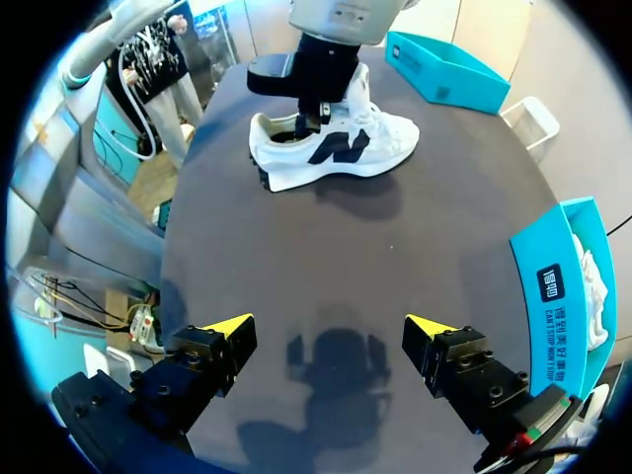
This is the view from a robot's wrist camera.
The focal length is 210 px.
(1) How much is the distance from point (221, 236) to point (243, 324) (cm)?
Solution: Around 26.6 centimetres, point to point.
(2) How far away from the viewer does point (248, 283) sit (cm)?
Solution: That's 27.9 centimetres.
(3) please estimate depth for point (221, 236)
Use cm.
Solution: 30.7 centimetres, roughly.
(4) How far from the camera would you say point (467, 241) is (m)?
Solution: About 0.285 metres from the camera.
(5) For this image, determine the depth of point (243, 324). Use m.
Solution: Somewhere near 0.085 metres.
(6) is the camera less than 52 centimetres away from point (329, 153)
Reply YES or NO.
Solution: YES
